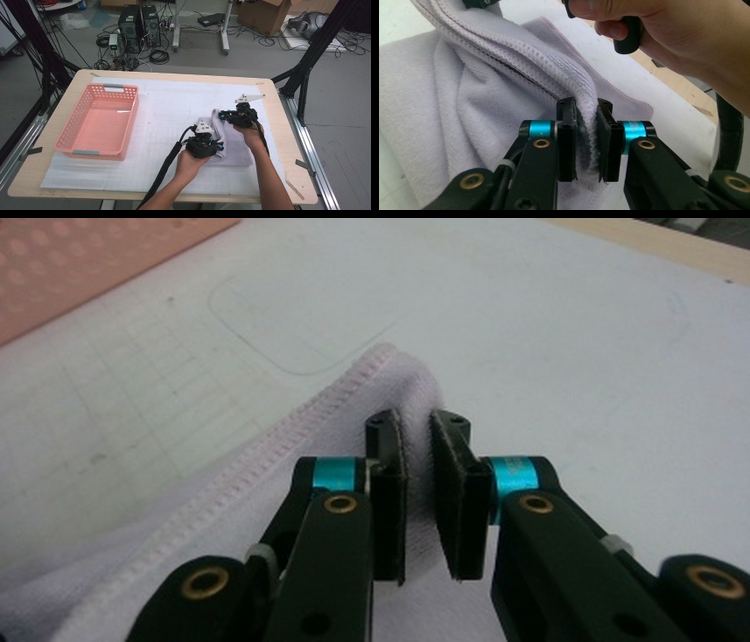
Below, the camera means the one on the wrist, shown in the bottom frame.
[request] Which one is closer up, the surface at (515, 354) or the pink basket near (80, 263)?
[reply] surface at (515, 354)
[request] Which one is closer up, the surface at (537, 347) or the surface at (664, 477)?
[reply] surface at (664, 477)
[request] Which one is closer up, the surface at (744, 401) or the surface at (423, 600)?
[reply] surface at (423, 600)
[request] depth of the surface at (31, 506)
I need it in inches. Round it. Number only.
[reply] 8
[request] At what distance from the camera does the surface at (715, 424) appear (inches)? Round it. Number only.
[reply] 7
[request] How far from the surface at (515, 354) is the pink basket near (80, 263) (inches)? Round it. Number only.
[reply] 13
